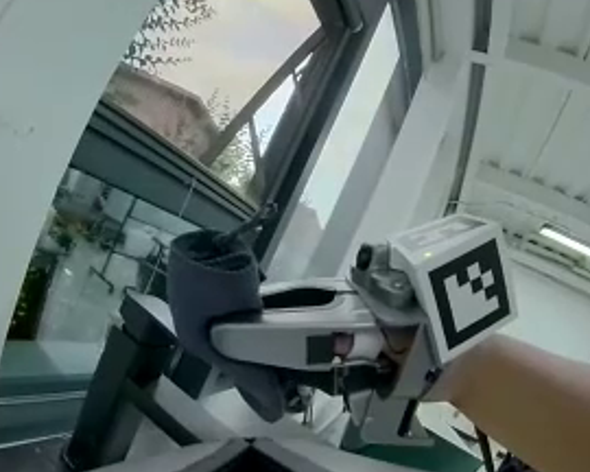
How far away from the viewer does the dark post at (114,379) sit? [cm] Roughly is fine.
23 cm
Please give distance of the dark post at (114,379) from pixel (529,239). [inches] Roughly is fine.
184 in
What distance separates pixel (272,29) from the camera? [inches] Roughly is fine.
35 in
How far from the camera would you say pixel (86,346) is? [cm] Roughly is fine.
79 cm
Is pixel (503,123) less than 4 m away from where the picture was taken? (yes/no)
Yes
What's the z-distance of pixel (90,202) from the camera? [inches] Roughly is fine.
25 in
